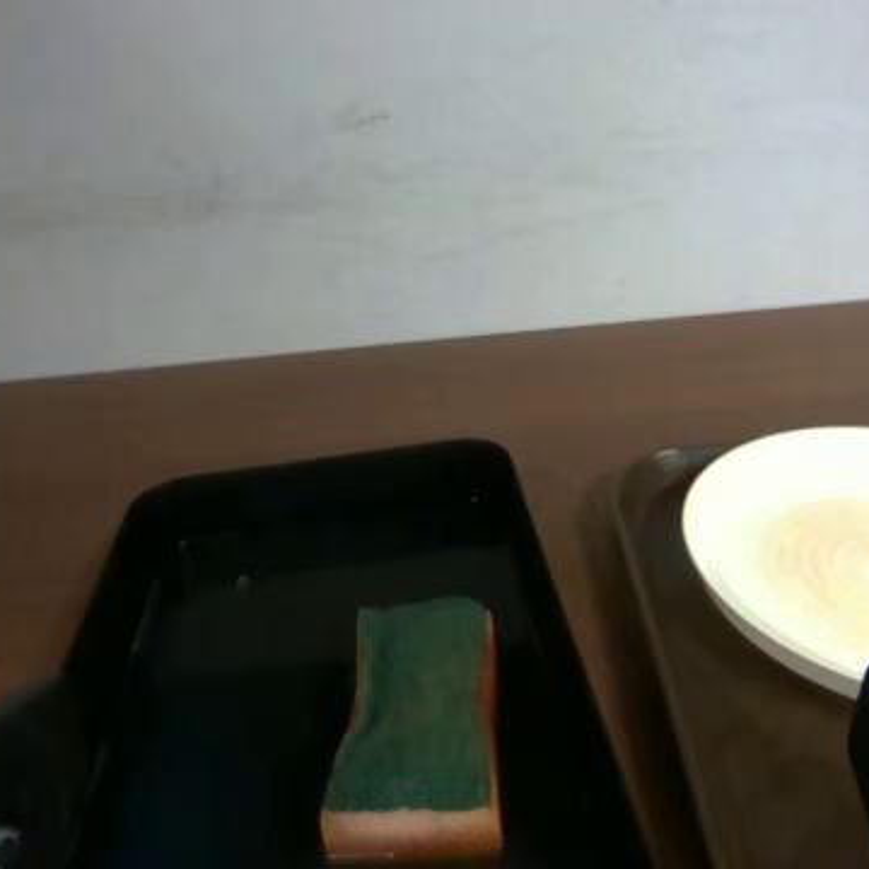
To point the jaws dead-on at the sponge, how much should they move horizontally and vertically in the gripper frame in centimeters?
1.7 centimeters to the left / 13.3 centimeters down
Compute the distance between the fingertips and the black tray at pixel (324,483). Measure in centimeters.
31.1 centimeters
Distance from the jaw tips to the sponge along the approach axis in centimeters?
12.6 centimeters
